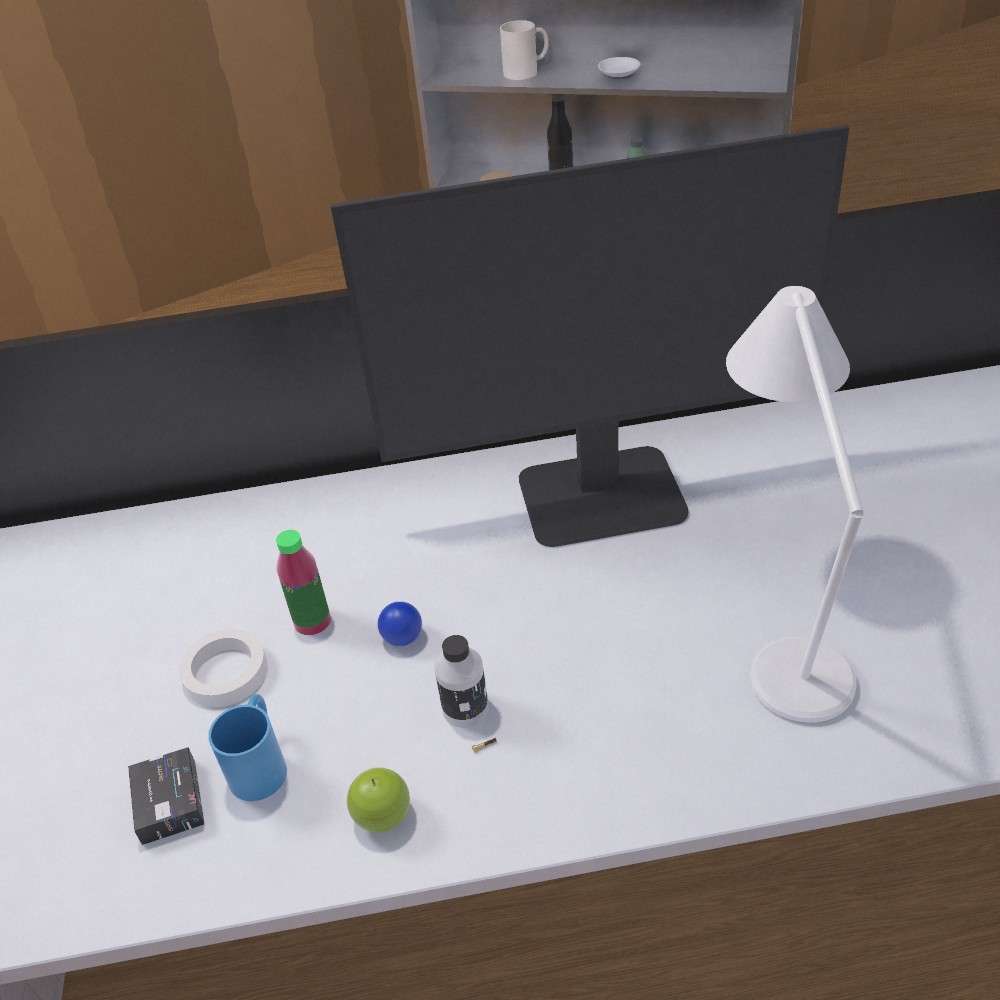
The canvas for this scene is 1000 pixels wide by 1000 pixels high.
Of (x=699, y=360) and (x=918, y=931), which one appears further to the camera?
(x=918, y=931)

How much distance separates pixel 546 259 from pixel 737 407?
55.5cm

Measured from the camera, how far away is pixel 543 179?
1.222 m

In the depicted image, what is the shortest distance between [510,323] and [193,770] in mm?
651

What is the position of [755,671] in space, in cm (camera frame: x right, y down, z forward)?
(30.5, 20.4, 129.1)

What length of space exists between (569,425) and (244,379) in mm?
469

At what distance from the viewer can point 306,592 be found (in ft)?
4.469

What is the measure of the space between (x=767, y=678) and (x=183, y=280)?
2.685 meters

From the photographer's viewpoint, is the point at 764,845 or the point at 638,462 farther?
the point at 764,845

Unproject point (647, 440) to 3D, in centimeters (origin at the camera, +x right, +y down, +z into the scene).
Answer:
(22.5, -9.1, 165.2)

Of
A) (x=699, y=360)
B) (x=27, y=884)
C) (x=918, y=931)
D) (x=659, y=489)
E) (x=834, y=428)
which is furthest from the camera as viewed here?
(x=918, y=931)

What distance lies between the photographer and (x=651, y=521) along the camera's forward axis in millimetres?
1506

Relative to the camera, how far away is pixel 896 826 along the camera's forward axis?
192.1cm

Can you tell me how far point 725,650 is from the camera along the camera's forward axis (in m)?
1.340

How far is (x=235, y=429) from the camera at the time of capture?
1.594 metres

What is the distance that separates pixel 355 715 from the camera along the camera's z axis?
1.312m

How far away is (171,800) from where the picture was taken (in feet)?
3.964
